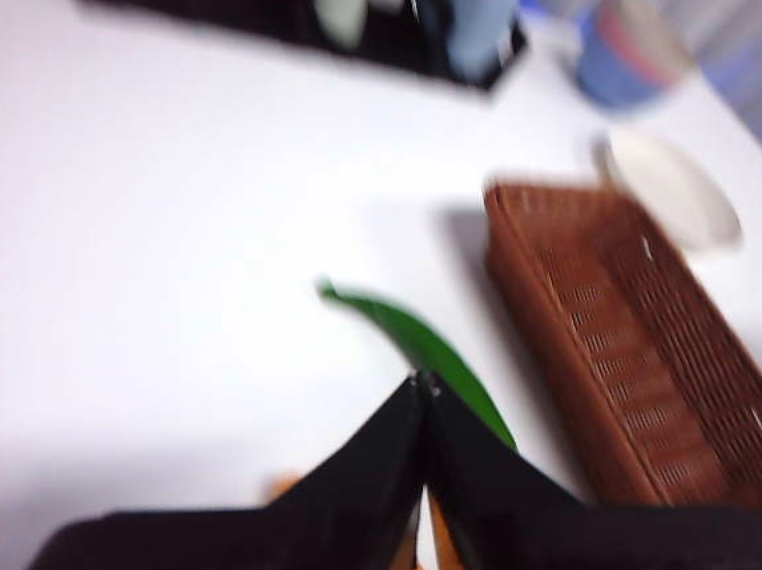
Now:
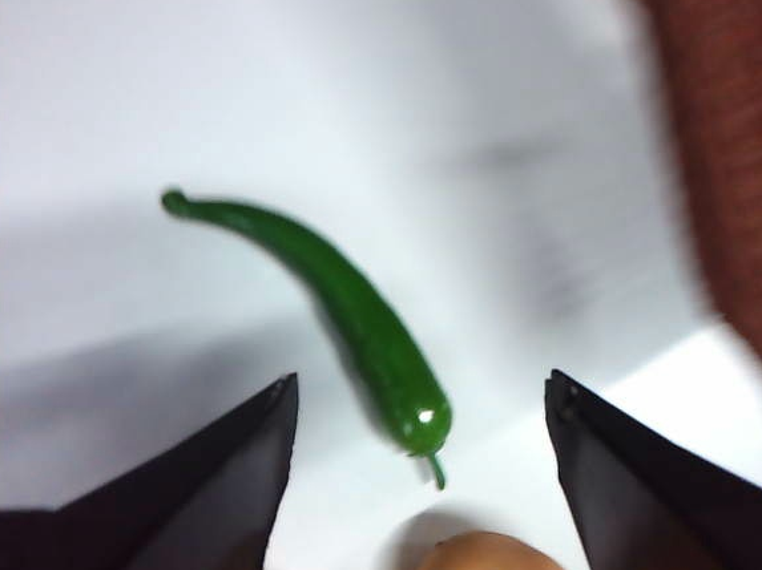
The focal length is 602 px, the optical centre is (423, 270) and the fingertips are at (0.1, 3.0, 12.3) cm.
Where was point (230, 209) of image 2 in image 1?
[369, 304]
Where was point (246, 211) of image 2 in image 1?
[382, 308]
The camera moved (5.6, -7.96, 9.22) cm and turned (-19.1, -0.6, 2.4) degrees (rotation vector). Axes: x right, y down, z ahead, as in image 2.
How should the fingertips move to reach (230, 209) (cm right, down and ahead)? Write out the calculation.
In image 1: (369, 304)
Lens distortion: small
With the camera's turn undone = (369, 304) rotated by (19.1, 0.6, -2.4) degrees = (371, 101)
Parallax in x = 371 - 230 = 141 px
Pixels from centre = 371 - 423 = -52 px
Depth = (focal length * move right - pixels from centre * move ahead) / parallax = (602 * 5.6 - (-52) * 9.22) / 141 = (3371.2 - (-479.44)) / 141 = 3850.64 / 141 = 27.3 cm
Right of the camera = (x - centre x) * depth / focal length = (230 - 423) * 27.3 / 602 = -8.8 cm
Down from the camera = (y - centre y) * depth / focal length = (209 - 270) * 27.3 / 602 = -2.8 cm
Offset = (right, down, depth) - fingertips = (-8.8, -2.8, 27.3) - (0.1, 3.0, 12.3) = (-8.9, -5.8, 15.0) cm
Would the fingertips close on that exact spot? no
